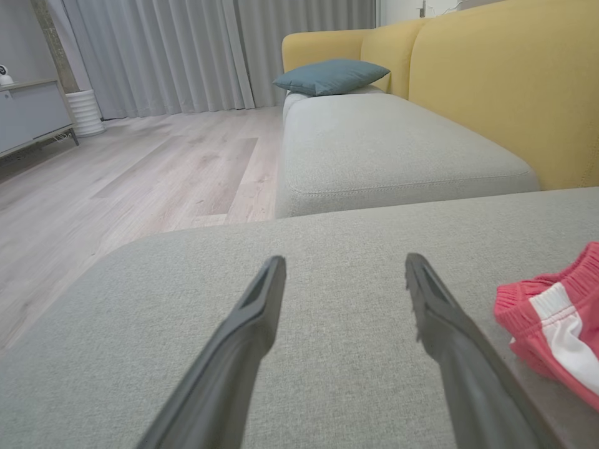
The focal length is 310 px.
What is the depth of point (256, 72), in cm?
328.6
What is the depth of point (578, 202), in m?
0.411
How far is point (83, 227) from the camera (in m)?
1.202
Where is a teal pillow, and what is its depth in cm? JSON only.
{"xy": [331, 74], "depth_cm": 155.3}
